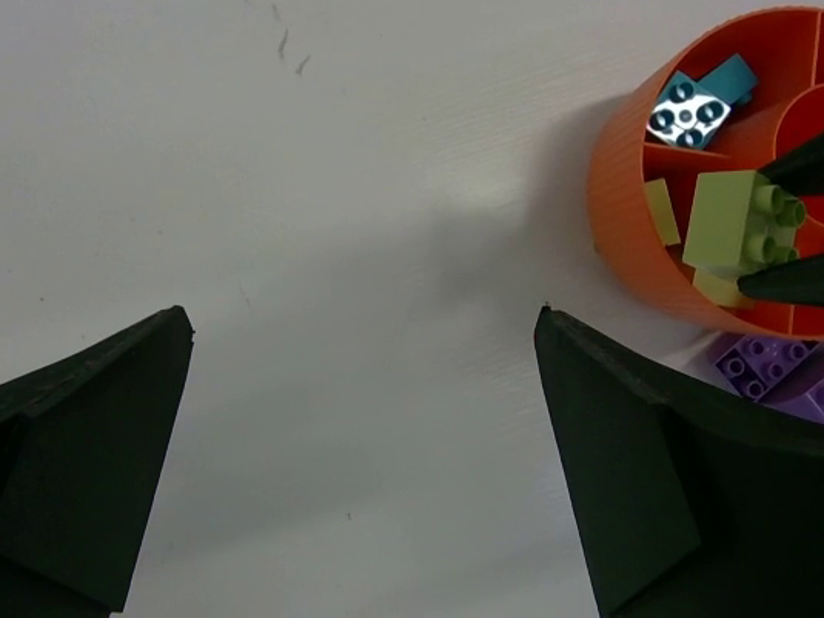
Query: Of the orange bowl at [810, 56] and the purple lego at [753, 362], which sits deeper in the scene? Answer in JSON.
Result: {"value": "purple lego"}
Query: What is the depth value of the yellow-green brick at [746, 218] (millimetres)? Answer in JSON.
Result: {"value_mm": 190}
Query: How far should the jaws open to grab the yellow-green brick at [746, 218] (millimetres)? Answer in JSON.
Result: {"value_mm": 34}
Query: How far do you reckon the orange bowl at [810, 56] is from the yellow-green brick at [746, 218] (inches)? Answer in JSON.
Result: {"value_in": 5}
